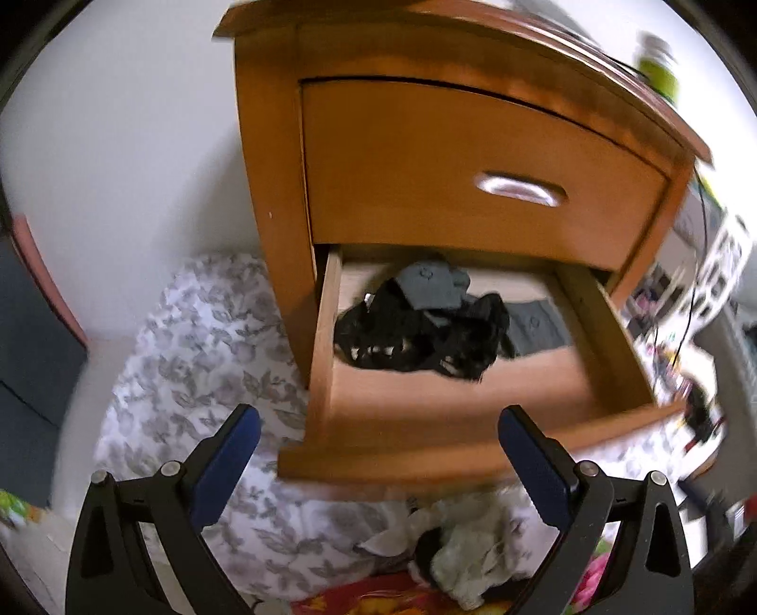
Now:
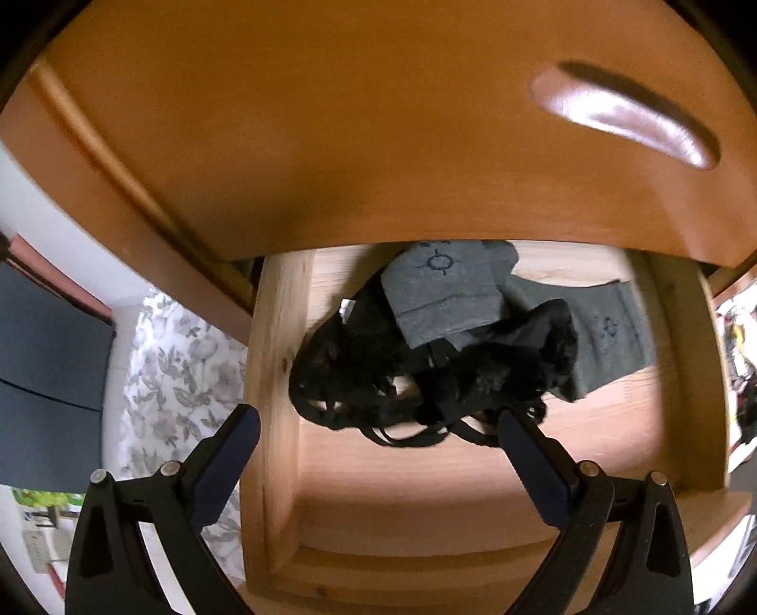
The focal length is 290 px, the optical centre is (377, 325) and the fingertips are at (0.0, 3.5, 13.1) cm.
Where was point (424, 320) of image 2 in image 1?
[419, 298]
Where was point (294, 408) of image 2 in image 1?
[334, 352]
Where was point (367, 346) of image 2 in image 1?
[383, 316]
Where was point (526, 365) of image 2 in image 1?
[481, 326]
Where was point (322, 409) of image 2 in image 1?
[352, 353]
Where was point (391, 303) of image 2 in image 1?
[401, 287]
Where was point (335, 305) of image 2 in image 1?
[357, 301]
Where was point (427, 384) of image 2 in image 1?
[420, 343]
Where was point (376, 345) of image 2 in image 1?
[389, 315]
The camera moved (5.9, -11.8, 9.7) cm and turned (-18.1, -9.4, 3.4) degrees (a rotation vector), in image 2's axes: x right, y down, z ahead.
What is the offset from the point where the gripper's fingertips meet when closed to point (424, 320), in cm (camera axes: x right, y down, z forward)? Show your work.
Match in image 1: (419, 298)
Lens distortion: small
With the camera's turn undone = (419, 298) rotated by (18.1, 9.4, -3.4) degrees = (471, 192)
Parallax in y = 192 - 320 = -128 px
Pixels from centre = 192 - 325 = -133 px
Depth = (focal length × move down - pixels from centre × move ahead) / parallax = (290 × (-11.8) - (-133) × 9.7) / (-128) = (-3422 - (-1290.1)) / (-128) = -2131.9 / (-128) = 16.7 cm
Right of the camera = (x - centre x) × depth / focal length = (424 - 377) × 16.7 / 290 = 2.7 cm
Down from the camera = (y - centre y) × depth / focal length = (320 - 325) × 16.7 / 290 = -0.3 cm
Offset = (right, down, depth) - fingertips = (2.7, -0.3, 16.7) - (0.0, 3.5, 13.1) = (2.7, -3.8, 3.6) cm
Is that point where the fingertips would close? no
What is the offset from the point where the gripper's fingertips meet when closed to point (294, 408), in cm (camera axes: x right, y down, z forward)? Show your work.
Match in image 1: (334, 352)
Lens distortion: small
With the camera's turn undone = (334, 352) rotated by (18.1, 9.4, -3.4) degrees = (381, 260)
Parallax in y = 260 - 408 = -148 px
Pixels from centre = 260 - 325 = -65 px
Depth = (focal length × move down - pixels from centre × move ahead) / parallax = (290 × (-11.8) - (-65) × 9.7) / (-148) = (-3422 - (-630.5)) / (-148) = -2791.5 / (-148) = 18.9 cm
Right of the camera ≈ -5.7 cm
Down from the camera ≈ 5.7 cm
Offset = (right, down, depth) - fingertips = (-5.7, 5.7, 18.9) - (0.0, 3.5, 13.1) = (-5.7, 2.2, 5.8) cm
Is that point where the fingertips would close? no
